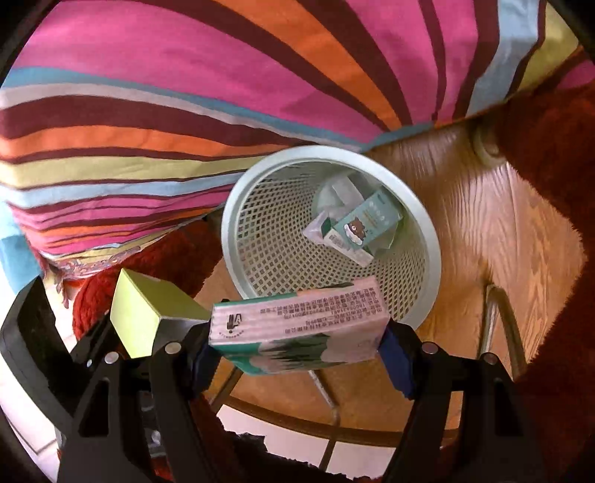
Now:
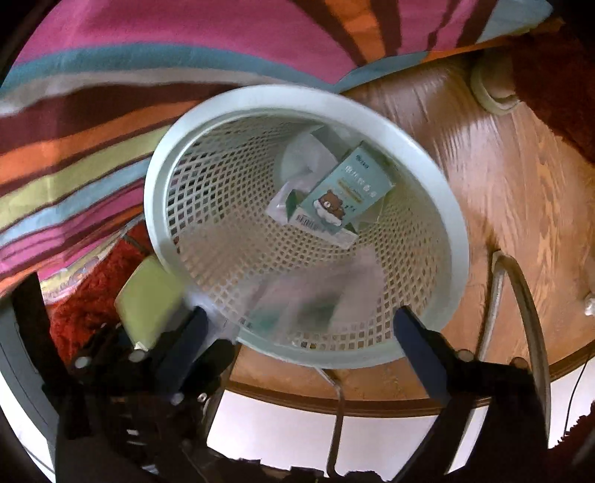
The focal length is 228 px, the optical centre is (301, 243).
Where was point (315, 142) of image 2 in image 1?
[347, 183]
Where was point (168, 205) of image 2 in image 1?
[243, 208]
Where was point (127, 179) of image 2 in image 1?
[221, 182]
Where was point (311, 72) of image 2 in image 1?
[354, 137]
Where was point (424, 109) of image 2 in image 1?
[434, 163]
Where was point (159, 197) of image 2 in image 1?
[241, 200]
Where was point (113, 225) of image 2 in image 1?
[178, 217]
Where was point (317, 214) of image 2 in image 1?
[345, 235]
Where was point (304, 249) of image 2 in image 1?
[329, 267]
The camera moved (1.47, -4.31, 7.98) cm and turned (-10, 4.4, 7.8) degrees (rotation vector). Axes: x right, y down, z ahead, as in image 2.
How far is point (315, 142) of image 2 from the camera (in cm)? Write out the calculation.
Same point in image 1: (347, 183)
Lens distortion: too large to triangulate
Depth by eye ≈ 23.2 cm
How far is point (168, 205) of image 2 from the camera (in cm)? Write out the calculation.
Same point in image 1: (243, 208)
Lens distortion: too large to triangulate
Depth by eye ≈ 16.8 cm
